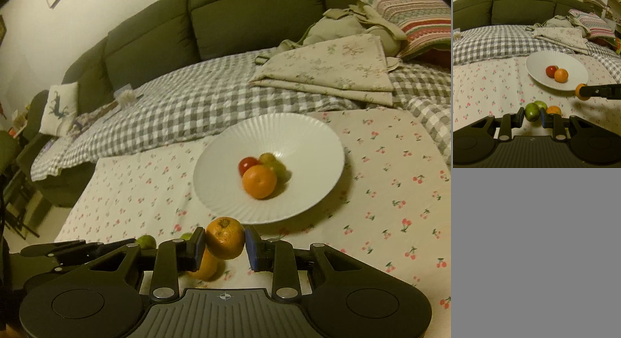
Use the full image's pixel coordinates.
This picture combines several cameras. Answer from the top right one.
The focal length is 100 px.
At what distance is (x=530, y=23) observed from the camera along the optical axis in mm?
726

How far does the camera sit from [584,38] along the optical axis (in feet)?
1.861

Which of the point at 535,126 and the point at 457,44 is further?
the point at 457,44

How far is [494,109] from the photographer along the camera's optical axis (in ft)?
0.701

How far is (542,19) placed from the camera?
2.356 feet

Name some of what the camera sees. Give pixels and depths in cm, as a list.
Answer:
- cherry-print cloth (482,90): 25.1 cm
- loose orange (554,110): 20.3 cm
- green fruit (532,113): 14.7 cm

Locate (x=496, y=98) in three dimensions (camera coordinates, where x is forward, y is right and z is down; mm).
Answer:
(237, -106, 39)

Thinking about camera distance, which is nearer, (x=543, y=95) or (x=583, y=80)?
(x=543, y=95)

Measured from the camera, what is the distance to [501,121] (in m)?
0.091

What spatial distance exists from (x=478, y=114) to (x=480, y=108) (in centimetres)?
1.8

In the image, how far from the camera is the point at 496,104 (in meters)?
0.225

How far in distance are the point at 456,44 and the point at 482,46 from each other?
0.171 meters

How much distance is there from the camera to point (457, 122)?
167 millimetres

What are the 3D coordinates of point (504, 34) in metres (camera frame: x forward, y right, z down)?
(0.414, -0.157, -0.245)

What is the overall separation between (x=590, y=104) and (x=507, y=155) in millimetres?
279

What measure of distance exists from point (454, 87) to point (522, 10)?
0.797 metres

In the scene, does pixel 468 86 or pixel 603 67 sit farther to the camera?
pixel 603 67

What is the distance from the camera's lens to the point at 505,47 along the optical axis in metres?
0.367
